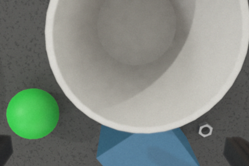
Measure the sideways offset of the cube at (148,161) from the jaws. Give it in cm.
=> Right 1.9cm
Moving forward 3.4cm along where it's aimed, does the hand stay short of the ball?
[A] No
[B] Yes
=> [B] Yes
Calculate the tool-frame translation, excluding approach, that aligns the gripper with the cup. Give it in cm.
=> Right 2.0cm, up 1.3cm
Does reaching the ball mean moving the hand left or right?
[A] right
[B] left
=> [B] left
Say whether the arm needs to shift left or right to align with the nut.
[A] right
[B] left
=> [A] right
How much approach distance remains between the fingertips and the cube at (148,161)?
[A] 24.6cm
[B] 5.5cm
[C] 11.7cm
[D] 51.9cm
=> [B] 5.5cm
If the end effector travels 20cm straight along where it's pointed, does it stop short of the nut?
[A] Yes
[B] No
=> [B] No
